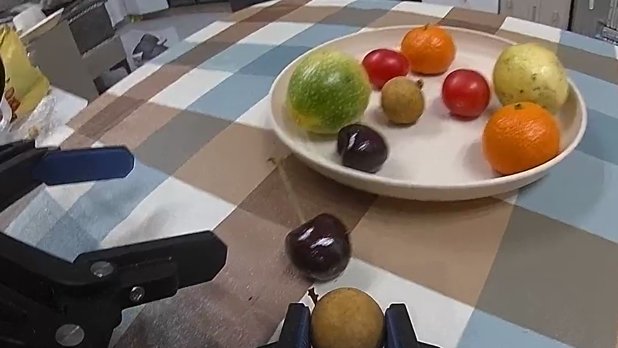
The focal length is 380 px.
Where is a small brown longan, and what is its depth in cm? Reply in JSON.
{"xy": [348, 337], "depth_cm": 11.1}
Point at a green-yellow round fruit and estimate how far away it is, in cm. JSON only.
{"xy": [328, 92], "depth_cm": 20.8}
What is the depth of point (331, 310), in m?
0.116
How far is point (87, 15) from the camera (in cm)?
127.2
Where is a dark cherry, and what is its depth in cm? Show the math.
Pixel: (317, 246)
Edge pixels: (304, 222), (338, 276)
Apparent size = √((338 − 304)² + (276 − 222)²) = 64 px
Actual size ≈ 2.8 cm
Distance from the camera = focal length × actual size ÷ apparent size = 380 × 2.8 ÷ 64 = 16.6 cm
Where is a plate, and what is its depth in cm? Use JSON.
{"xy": [427, 183], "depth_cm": 16.5}
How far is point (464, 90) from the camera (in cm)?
22.4
